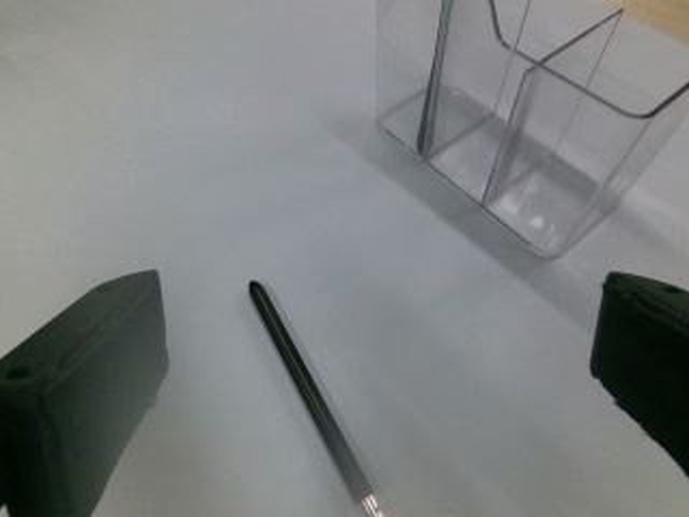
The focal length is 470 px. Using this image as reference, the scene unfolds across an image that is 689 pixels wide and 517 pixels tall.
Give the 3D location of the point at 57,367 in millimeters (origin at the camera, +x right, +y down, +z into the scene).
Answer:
(-38, 14, 60)

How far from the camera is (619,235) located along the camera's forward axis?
0.223 meters

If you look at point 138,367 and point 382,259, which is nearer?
point 138,367

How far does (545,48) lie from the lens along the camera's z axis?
221mm

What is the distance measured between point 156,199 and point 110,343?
19.3 centimetres

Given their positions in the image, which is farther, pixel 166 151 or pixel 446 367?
pixel 166 151

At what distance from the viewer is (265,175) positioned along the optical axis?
0.829ft

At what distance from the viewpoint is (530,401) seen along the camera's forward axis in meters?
0.185

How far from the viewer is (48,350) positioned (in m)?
0.063

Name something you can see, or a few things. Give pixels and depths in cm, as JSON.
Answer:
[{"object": "brush", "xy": [304, 388], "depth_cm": 18.7}, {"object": "organizer", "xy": [545, 119], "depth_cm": 17.1}]

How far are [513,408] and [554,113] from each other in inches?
4.40

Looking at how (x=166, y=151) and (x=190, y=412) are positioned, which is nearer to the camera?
(x=190, y=412)

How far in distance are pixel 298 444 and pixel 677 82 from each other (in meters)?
0.198

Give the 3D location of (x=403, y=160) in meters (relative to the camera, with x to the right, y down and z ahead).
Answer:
(0.032, -0.053, 0.254)

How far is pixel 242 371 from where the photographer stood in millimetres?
196

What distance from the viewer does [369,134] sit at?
266 millimetres

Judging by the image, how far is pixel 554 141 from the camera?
0.570 feet

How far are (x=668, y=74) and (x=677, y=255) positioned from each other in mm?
84
